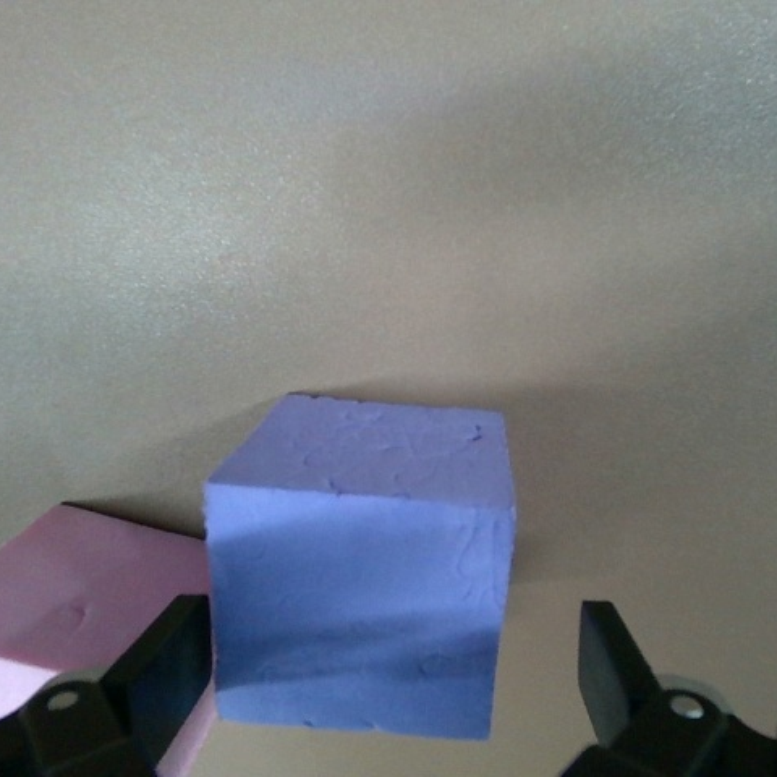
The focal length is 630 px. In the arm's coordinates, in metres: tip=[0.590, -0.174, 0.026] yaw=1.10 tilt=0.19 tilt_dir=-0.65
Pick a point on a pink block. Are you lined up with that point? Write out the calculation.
Pink block: at (59, 602)
Spot straight below the gripper: (396, 632)
Gap right in the image ≈ -0.082 m
Gap up in the image ≈ 0.016 m
Image right, in the arm's axes = (cos(yaw), sin(yaw)) = (cos(1.10), sin(1.10)) = (0.454, 0.891)
Image up, in the arm's axes = (-sin(yaw), cos(yaw)) = (-0.891, 0.454)
Move = gap right · image right + gap up · image up = -0.082 · (0.454, 0.891) + 0.016 · (-0.891, 0.454) = (-0.051, -0.066) m
Goal = tip + move = (0.590, -0.174) + (-0.051, -0.066) = (0.539, -0.240) m
Distance to move = √((-0.051)² + (-0.066)²) = 0.083 m
Lined up (within 0.02 m)? 0.083 ≥ 0.02, so no
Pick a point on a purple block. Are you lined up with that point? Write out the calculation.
Purple block: at (360, 517)
Spot straight below the gripper: (396, 632)
Gap right in the image ≈ -0.003 m
Gap up in the image ≈ 0.049 m
Image right, in the arm's axes = (cos(yaw), sin(yaw)) = (cos(1.10), sin(1.10)) = (0.454, 0.891)
Image up, in the arm's axes = (-sin(yaw), cos(yaw)) = (-0.891, 0.454)
Move = gap right · image right + gap up · image up = -0.003 · (0.454, 0.891) + 0.049 · (-0.891, 0.454) = (-0.045, 0.020) m
Goal = tip + move = (0.590, -0.174) + (-0.045, 0.020) = (0.545, -0.154) m
Distance to move = √((-0.045)² + 0.020²) = 0.049 m
Lined up (within 0.02 m)? 0.049 ≥ 0.02, so no
